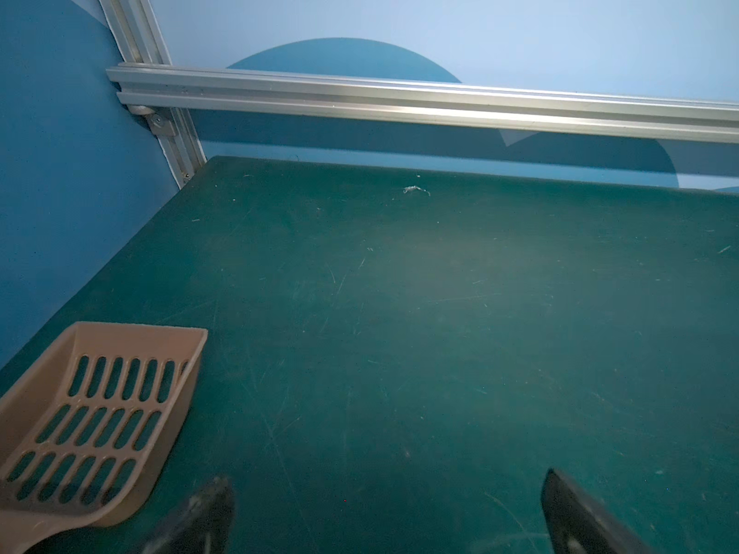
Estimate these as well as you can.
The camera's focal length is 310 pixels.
How far away does the scoop at pixel <92, 397> sit from the point where this was shot? Use a full sentence.
The scoop at pixel <92, 397> sits 18.7 cm from the camera.
How far from the camera would you say the surface at <505, 191> is? Use a full sentence.
The camera depth at the surface at <505, 191> is 34.3 cm.
How far into the scene is the surface at <353, 425>, counting from the camera? Use a full sentence.
Seen from the camera, the surface at <353, 425> lies at a depth of 16.9 cm.
Say the depth of the surface at <511, 63>. Use a full sentence.
The surface at <511, 63> appears at a camera distance of 33.5 cm.
Which is nearer to the camera, would you say: the surface at <168, 397> or the surface at <15, 63>? Use a full sentence.
Out of the surface at <168, 397> and the surface at <15, 63>, closest to the camera is the surface at <168, 397>.
Let me know the depth of the surface at <155, 368>. Use a full sentence.
The depth of the surface at <155, 368> is 19.7 cm.
Depth to the surface at <285, 45>, please. Use a full sentence.
The surface at <285, 45> is at a depth of 34.2 cm.
